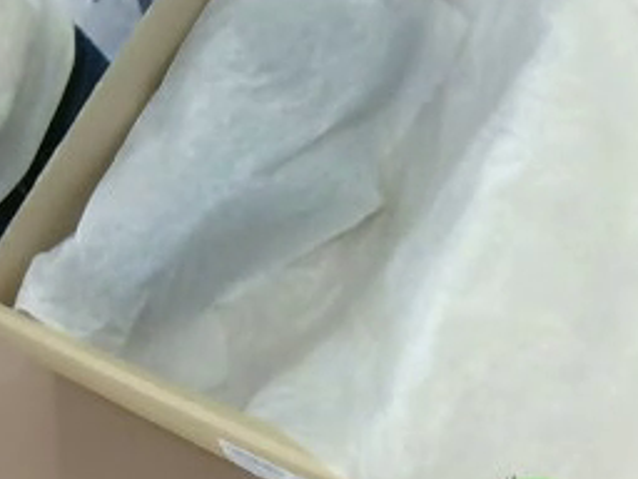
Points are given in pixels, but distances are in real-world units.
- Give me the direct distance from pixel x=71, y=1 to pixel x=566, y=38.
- About 159.3 centimeters.
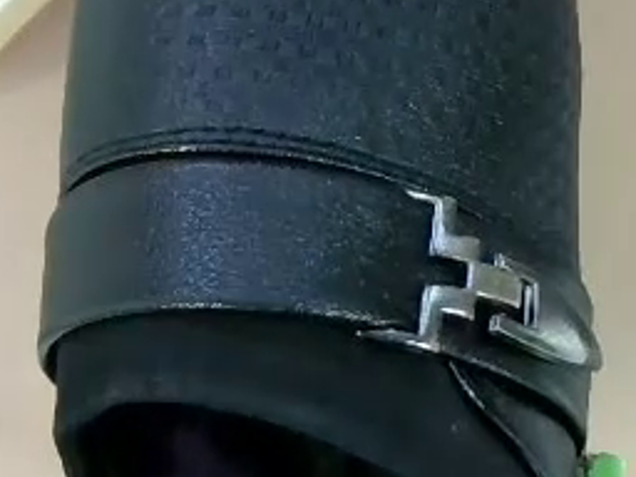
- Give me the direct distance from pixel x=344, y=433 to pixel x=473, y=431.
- About 1.7 centimeters.
